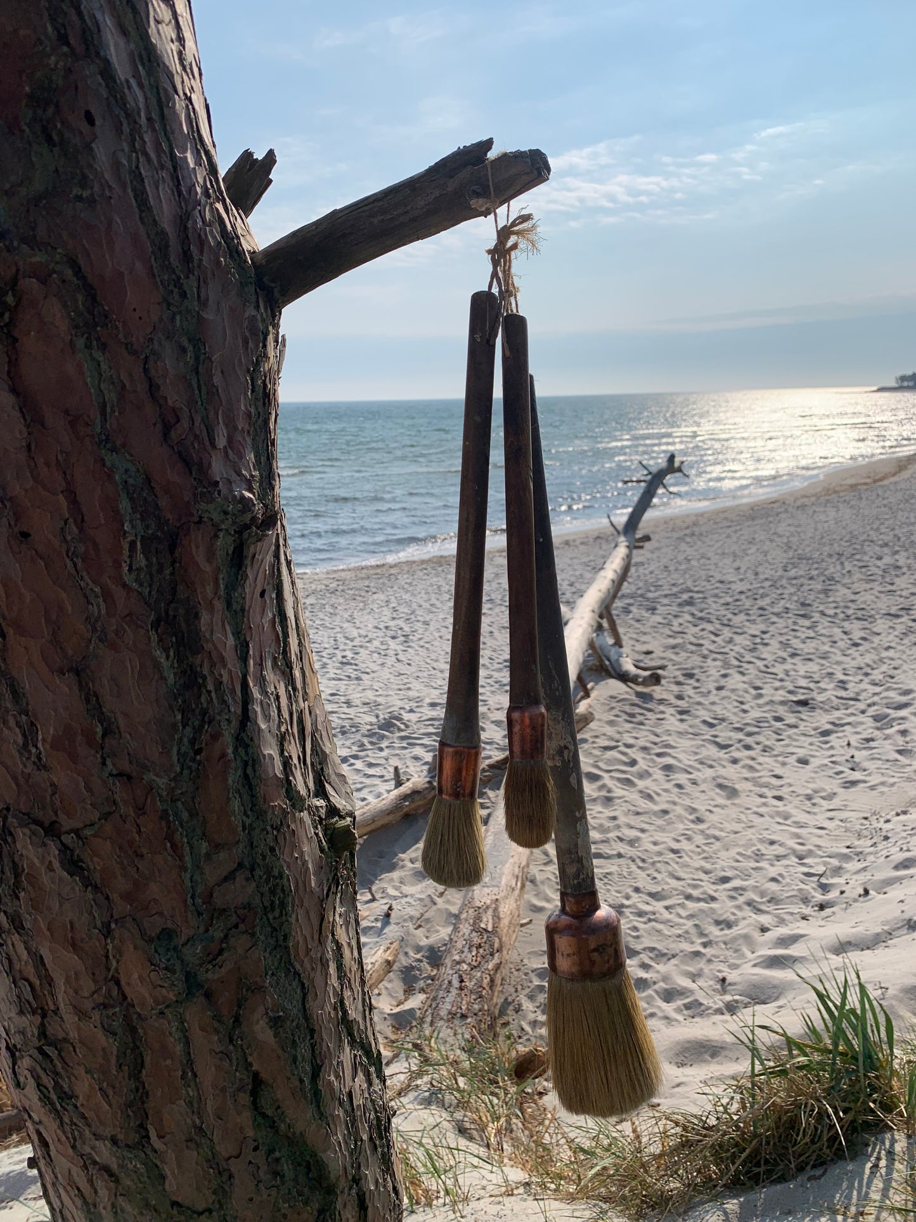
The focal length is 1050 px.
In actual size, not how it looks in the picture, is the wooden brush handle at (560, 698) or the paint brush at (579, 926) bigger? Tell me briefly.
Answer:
In real life, the paint brush.
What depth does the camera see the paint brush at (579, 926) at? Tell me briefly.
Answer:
22.6 inches, roughly.
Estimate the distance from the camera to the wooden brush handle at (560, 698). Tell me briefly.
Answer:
23.5 inches from the camera.
